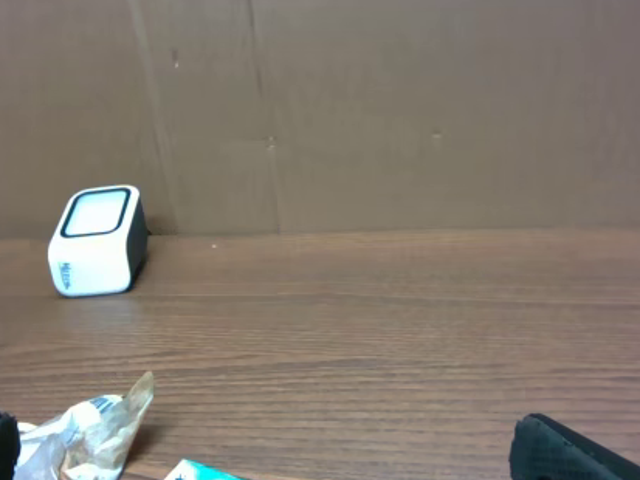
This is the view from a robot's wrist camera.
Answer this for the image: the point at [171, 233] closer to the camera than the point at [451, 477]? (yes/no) no
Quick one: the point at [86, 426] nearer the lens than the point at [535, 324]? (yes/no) yes
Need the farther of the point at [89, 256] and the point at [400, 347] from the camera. the point at [89, 256]
